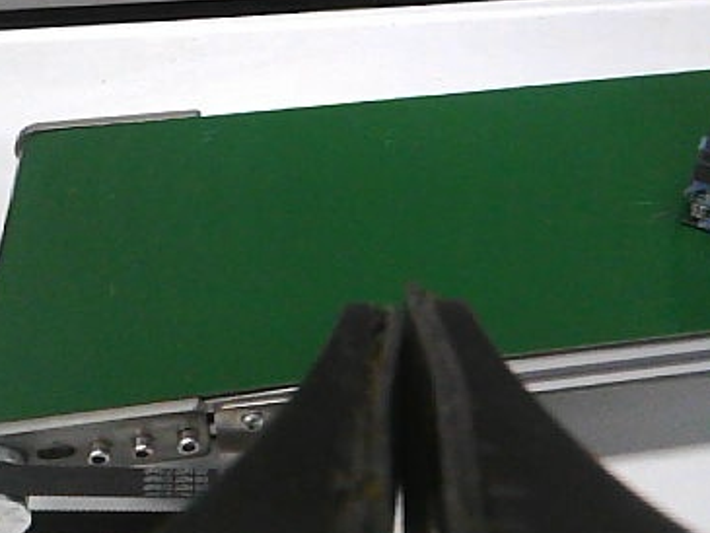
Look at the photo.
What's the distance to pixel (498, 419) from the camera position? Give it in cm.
Around 8.8 centimeters.
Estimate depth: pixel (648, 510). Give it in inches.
That's 2.9 inches.
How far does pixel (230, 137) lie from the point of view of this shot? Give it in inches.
I'd estimate 16.4 inches.
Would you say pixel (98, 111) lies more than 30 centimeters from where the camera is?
yes
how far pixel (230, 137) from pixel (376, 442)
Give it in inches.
Just about 13.6 inches.
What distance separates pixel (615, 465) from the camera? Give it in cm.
About 38.5 centimeters.
